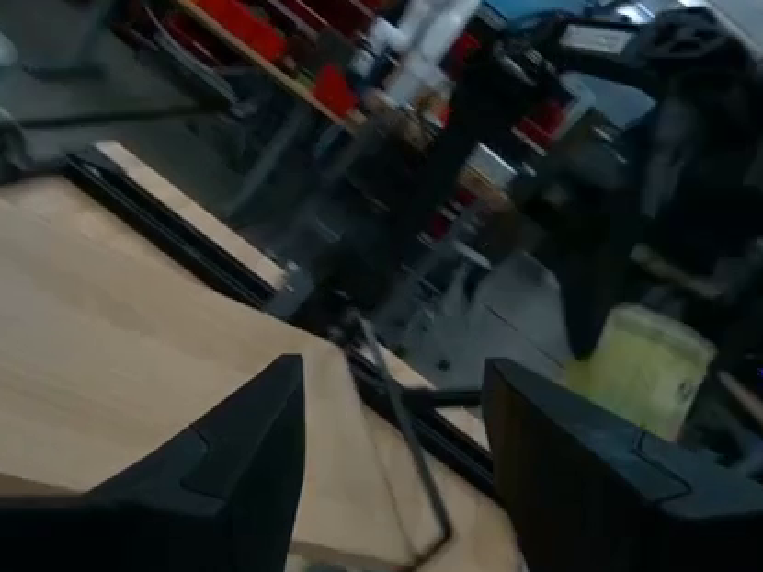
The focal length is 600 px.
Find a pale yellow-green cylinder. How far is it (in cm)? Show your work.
Position in the image: (638, 363)
Endpoints: (599, 342), (695, 394)
Size in the image = sqrt((695 - 599)^2 + (394 - 342)^2) = 109 px
True size: about 5.6 cm
Depth = focal length * true size / size in the image = 600 * 5.6 / 109 = 30.8 cm
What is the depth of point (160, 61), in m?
4.10
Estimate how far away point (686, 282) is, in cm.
34.7
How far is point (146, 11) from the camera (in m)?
3.96
